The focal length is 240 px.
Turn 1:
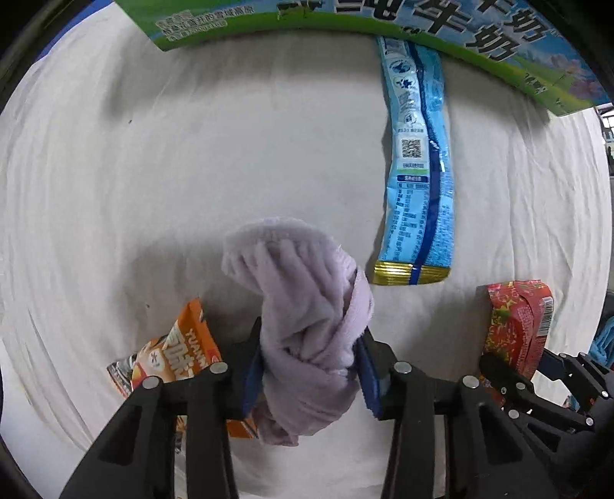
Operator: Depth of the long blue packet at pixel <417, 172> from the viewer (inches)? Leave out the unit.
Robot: 4.5
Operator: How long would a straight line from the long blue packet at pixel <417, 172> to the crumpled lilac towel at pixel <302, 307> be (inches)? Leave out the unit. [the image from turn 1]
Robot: 3.8
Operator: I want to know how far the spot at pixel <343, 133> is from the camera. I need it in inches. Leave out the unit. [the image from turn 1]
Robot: 4.6
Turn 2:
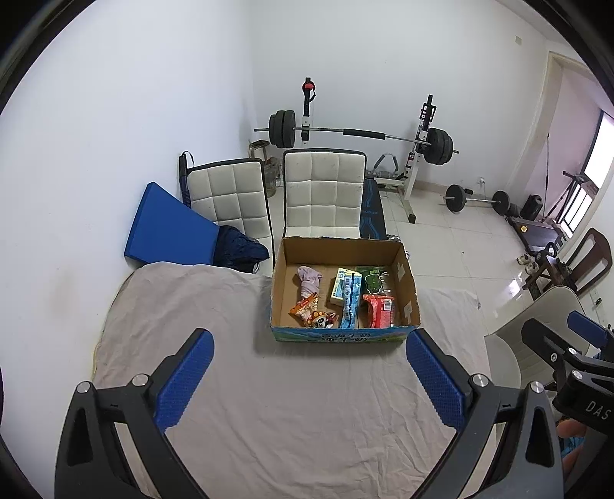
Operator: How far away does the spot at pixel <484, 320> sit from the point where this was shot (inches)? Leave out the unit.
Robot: 51.0
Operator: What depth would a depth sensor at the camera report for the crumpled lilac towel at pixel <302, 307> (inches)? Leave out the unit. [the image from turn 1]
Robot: 3.3
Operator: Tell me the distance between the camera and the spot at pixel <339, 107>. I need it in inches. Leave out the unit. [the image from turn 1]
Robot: 4.5
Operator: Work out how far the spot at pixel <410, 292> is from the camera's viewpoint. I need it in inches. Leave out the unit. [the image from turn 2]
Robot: 20.7
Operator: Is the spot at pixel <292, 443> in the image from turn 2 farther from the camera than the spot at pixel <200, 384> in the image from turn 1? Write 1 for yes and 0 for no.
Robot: 1
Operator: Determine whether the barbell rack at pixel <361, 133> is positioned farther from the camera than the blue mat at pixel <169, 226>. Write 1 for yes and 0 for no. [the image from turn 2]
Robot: 1
